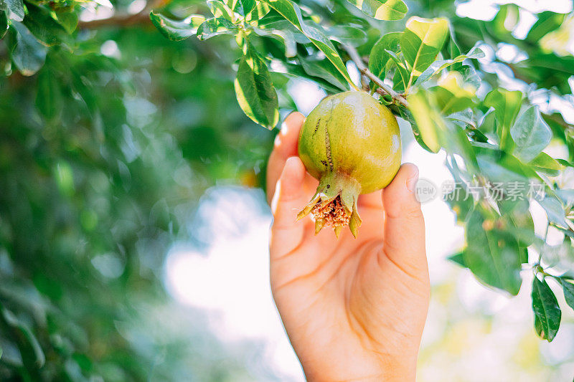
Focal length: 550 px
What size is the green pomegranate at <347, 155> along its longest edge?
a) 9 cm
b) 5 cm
a
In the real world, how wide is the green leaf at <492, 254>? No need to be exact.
3 cm.
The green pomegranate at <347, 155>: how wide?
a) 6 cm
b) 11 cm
a
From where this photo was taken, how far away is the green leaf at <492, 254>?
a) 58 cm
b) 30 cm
b
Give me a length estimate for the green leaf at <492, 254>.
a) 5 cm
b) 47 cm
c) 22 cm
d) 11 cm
a
